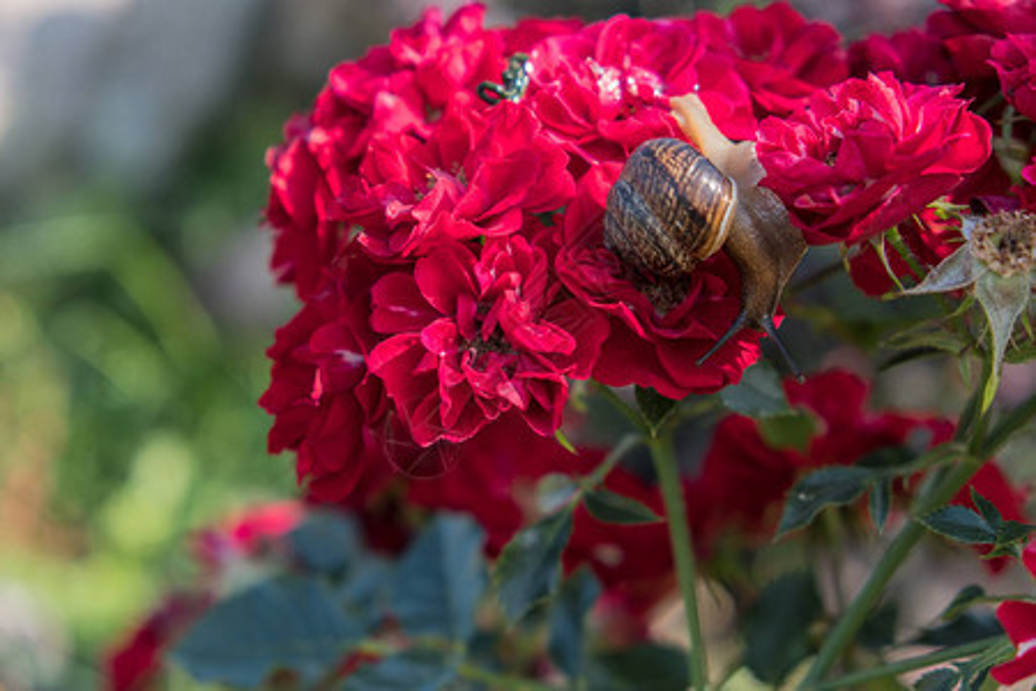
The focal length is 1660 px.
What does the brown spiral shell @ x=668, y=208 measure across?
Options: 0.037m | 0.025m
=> 0.025m
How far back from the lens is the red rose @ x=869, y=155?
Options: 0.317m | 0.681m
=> 0.317m
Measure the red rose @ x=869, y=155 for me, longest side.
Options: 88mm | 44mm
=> 44mm
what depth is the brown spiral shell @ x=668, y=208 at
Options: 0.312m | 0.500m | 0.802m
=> 0.312m
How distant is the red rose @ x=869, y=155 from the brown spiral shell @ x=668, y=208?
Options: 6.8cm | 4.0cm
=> 4.0cm
